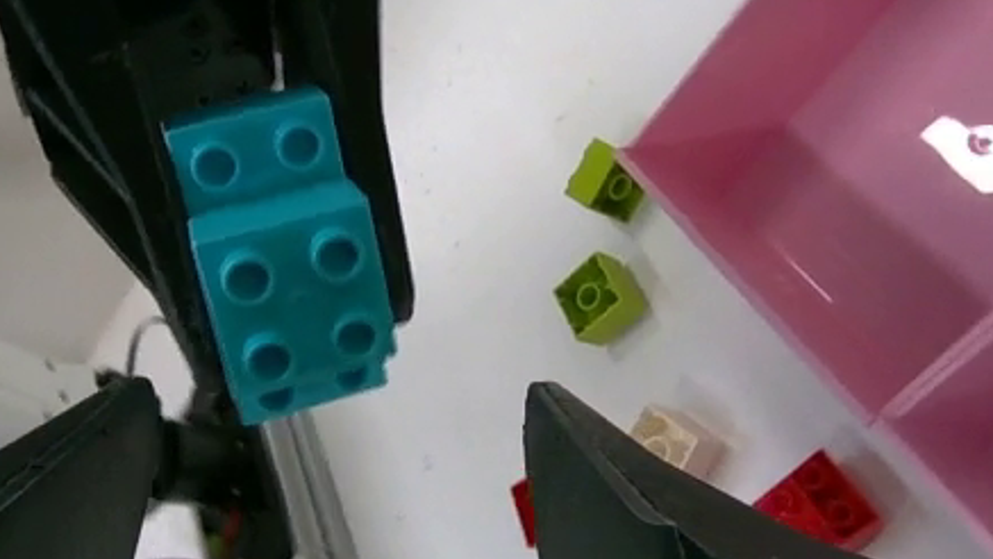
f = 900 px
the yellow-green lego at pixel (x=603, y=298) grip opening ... 1.5 in.
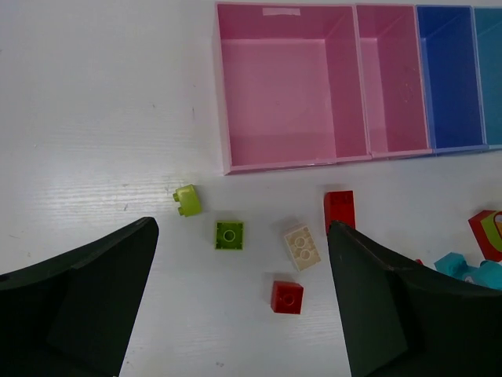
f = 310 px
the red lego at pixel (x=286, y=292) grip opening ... 1.4 in.
